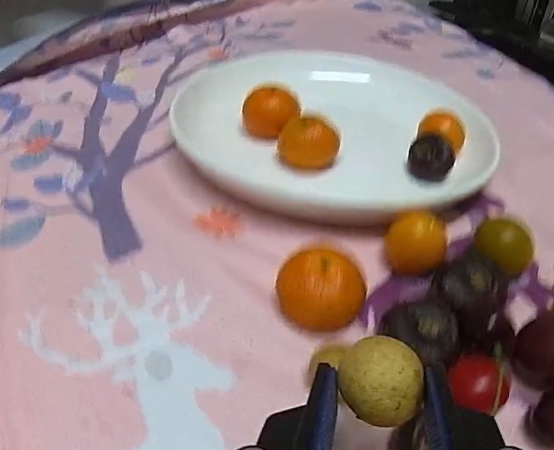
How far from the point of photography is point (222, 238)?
25.7 centimetres

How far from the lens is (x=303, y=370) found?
0.195 m

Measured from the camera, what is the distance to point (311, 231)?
263 mm

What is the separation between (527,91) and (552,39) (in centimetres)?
92.1

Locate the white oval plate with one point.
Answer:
[215,145]

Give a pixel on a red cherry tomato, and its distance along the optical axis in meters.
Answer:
(478, 383), 0.163 meters

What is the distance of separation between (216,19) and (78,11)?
56.7 centimetres

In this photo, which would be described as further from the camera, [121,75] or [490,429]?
[121,75]

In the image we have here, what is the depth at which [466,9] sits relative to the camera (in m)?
1.155

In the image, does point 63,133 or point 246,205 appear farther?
point 63,133

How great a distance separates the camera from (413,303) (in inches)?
7.94

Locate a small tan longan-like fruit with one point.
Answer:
(381, 380)

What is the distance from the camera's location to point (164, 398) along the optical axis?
0.182m

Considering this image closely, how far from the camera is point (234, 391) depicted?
0.186 meters

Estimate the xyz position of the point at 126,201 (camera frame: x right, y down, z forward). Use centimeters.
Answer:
(-10.2, -1.7, 28.1)

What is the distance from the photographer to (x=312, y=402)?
0.099 m

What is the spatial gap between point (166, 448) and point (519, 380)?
0.174 m

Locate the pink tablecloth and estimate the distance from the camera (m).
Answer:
[32,258], 0.242 m

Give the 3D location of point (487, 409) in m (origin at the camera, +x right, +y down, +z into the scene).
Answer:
(0.088, 0.079, 0.158)

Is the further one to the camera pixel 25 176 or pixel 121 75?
pixel 121 75

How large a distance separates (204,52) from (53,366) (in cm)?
39.3
